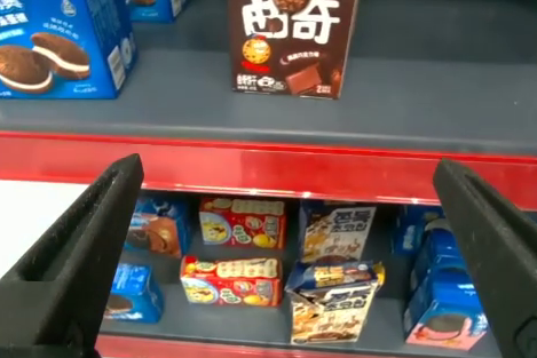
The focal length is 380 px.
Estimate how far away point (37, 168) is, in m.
0.29
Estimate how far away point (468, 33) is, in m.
0.39
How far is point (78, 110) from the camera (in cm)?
29.4
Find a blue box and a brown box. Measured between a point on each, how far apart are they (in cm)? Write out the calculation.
Blue box: pixel (37, 37), depth ~ 27.1 cm
Brown box: pixel (286, 37), depth ~ 27.5 cm
Offset in the image plane ~ 18.3 cm
Depth offset = 27.5 - 27.1 = 0.4 cm
Straight-line distance = sqrt(offset in the image plane**2 + depth offset**2) = sqrt(18.3**2 + 0.4**2) = 18.3 cm
